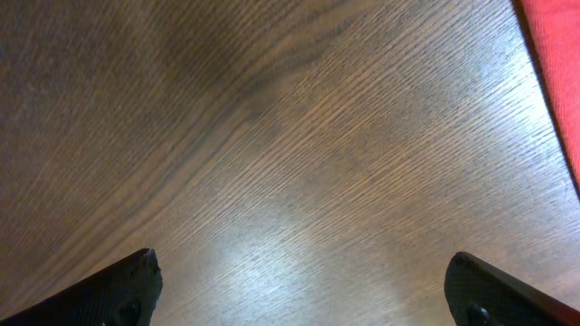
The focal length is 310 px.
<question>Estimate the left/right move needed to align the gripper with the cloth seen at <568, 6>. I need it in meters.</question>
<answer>0.107 m right</answer>
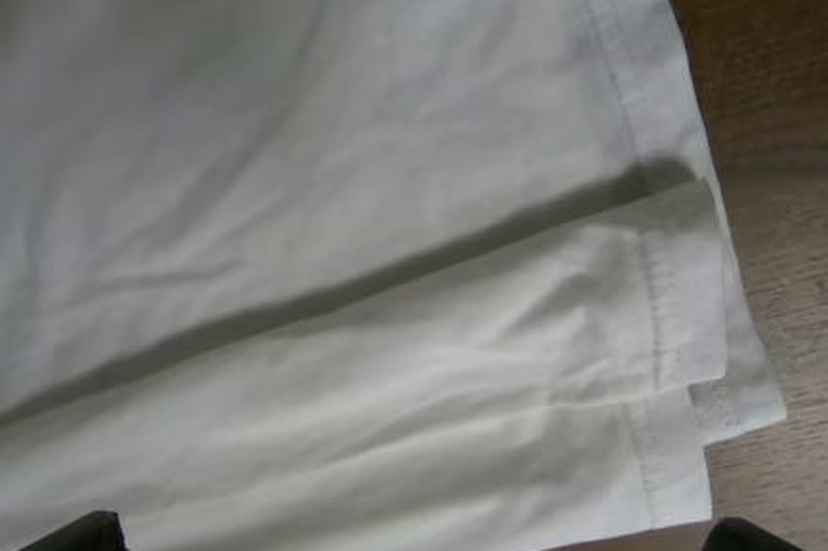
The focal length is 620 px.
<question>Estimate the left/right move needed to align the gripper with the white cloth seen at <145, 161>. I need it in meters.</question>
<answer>0.085 m left</answer>
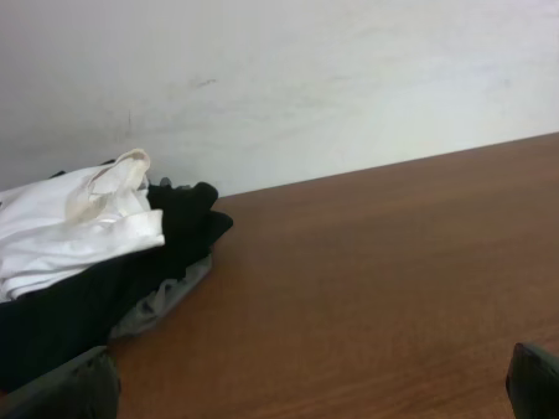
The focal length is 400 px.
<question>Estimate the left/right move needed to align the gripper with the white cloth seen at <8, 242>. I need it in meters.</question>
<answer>0.297 m left</answer>
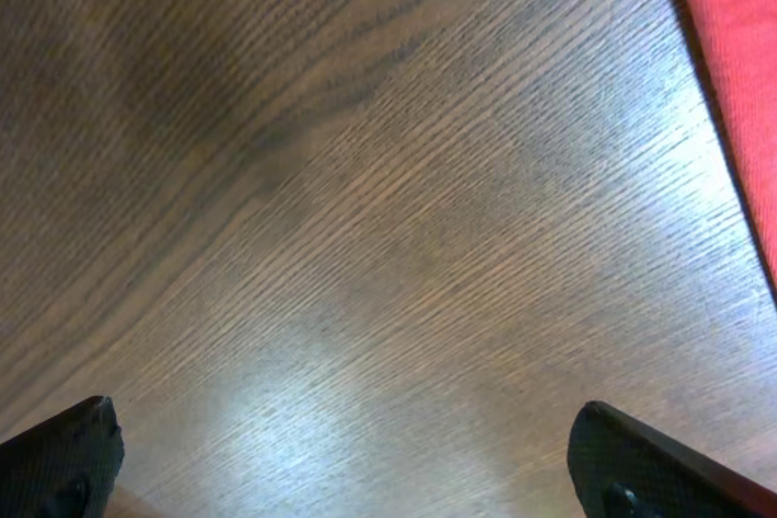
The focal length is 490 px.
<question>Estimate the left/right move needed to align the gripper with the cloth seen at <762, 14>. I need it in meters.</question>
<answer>0.107 m right</answer>
